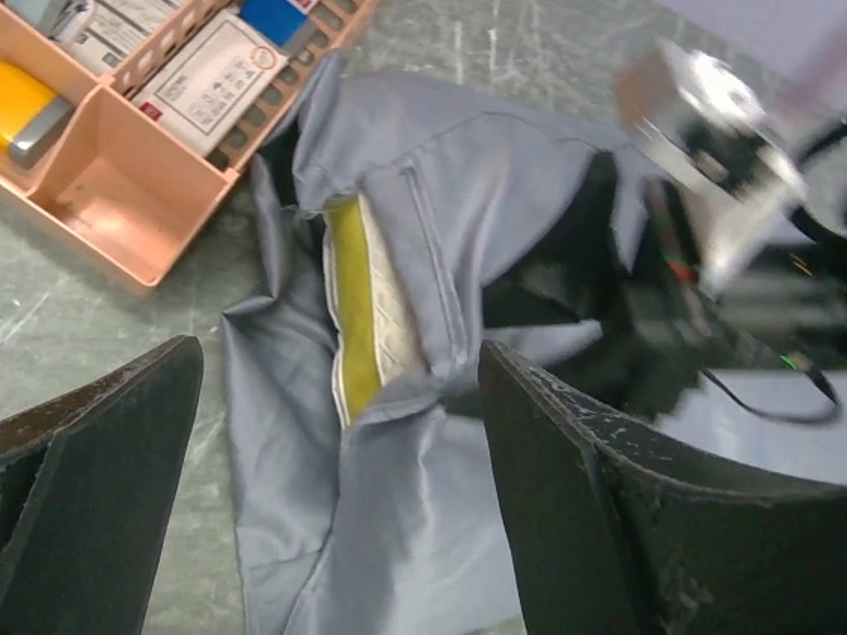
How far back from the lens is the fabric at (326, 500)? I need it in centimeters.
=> Approximately 39.2 cm
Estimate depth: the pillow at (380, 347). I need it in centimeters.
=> Approximately 34.0 cm
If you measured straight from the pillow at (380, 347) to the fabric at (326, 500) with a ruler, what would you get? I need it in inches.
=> Approximately 4.9 in
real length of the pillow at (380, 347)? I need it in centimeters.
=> Approximately 11.4 cm
